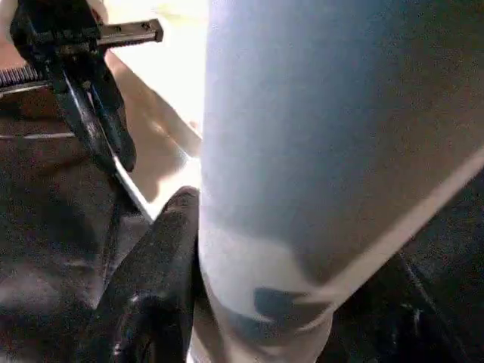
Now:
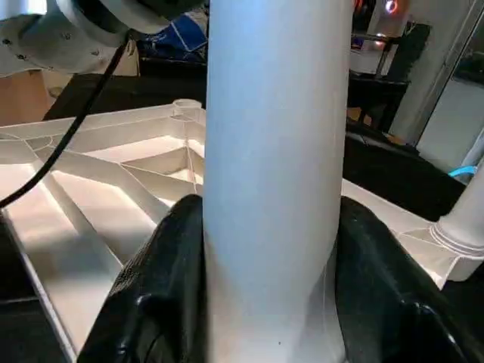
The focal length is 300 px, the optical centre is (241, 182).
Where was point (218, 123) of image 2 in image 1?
moved
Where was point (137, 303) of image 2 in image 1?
on the gripper
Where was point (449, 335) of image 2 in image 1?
on the gripper
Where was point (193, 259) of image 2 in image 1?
on the gripper
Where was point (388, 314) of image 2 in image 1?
on the gripper
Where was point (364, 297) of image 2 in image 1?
on the gripper
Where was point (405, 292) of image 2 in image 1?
on the gripper
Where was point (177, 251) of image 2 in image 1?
on the gripper
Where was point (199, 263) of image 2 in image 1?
on the gripper
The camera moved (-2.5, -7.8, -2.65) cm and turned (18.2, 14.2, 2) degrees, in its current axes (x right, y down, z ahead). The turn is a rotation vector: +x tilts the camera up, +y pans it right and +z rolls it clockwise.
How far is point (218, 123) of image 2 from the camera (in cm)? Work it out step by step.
Match in image 1: it moved, so can't triangulate
Depth by eye ~ 8.2 cm
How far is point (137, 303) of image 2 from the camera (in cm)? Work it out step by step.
Match in image 1: it moves with the camera, so can't triangulate
Depth by eye ~ 5.7 cm
